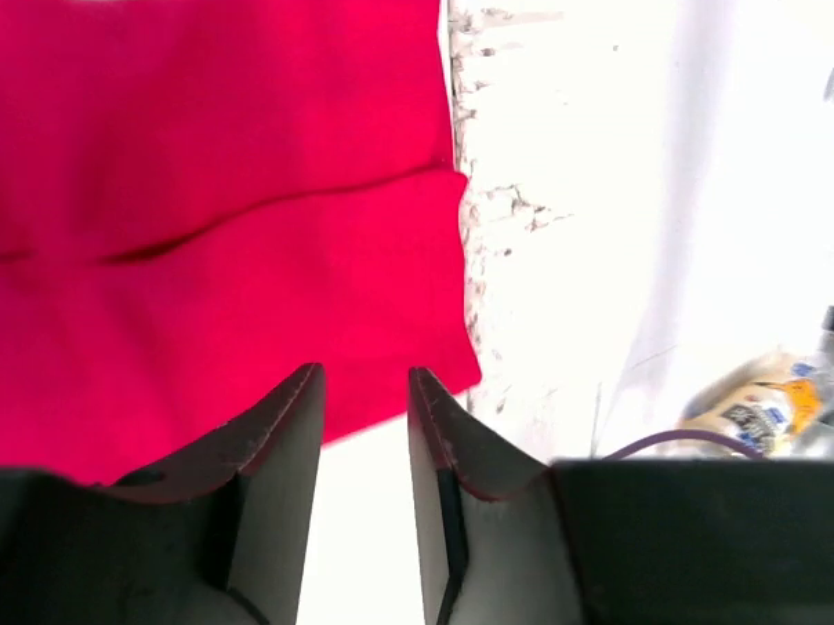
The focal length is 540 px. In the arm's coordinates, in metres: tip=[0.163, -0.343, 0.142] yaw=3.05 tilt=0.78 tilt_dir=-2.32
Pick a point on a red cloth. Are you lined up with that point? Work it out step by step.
Red cloth: at (206, 186)
Spot straight below the gripper: (244, 294)
Error right in the picture ≈ -0.014 m
Error up in the picture ≈ 0.048 m
Picture right, in the arm's axes = (cos(yaw), sin(yaw)) = (cos(3.05), sin(3.05)) = (-0.996, 0.091)
Picture up, in the arm's axes = (-sin(yaw), cos(yaw)) = (-0.091, -0.996)
Move = error right * picture right + error up * picture up = -0.014 * (-0.996, 0.091) + 0.048 * (-0.091, -0.996) = (0.010, -0.049) m
Goal = tip + move = (0.163, -0.343) + (0.010, -0.049) = (0.173, -0.392) m
Distance to move = sqrt(0.010^2 + (-0.049)^2) = 0.050 m
Lined up (within 0.02 m)? 0.050 >= 0.02, so no
